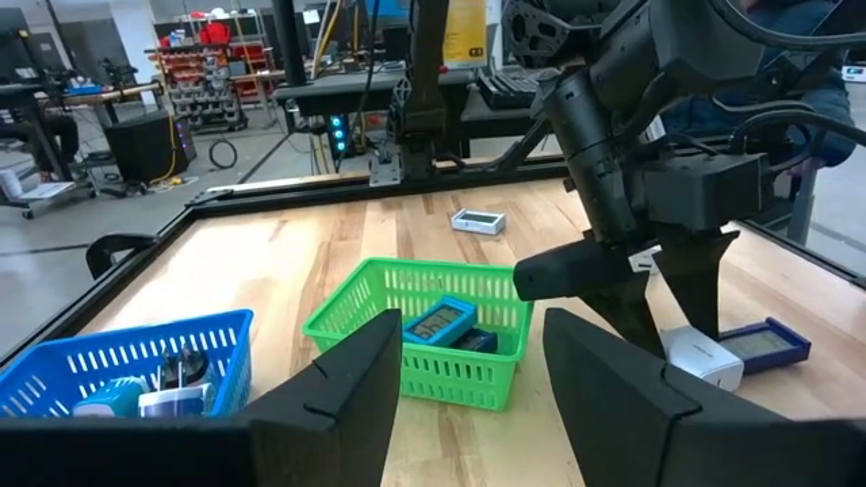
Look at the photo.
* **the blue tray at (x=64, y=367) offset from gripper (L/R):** Left 0.276 metres
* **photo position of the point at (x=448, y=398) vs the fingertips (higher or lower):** Lower
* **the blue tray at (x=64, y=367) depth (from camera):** 0.309 metres
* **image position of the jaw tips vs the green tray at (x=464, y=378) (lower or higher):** Higher
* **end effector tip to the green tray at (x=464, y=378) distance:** 0.177 metres
